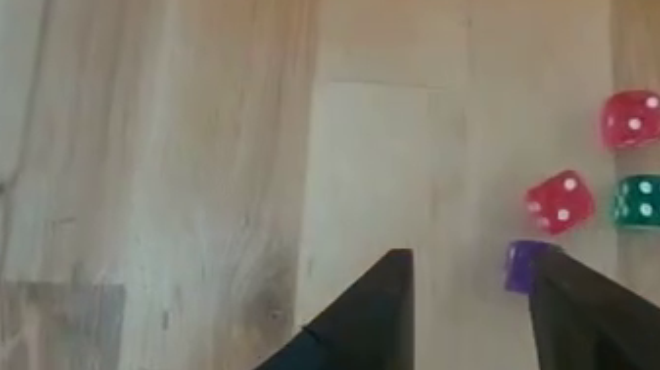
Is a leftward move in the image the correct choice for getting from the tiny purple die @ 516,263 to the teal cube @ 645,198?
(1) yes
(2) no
2
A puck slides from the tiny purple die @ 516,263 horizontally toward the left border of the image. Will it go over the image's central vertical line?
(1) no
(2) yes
2
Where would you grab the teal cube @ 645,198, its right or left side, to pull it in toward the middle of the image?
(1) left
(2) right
1
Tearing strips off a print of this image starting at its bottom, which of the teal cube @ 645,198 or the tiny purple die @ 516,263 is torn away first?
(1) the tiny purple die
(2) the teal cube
1
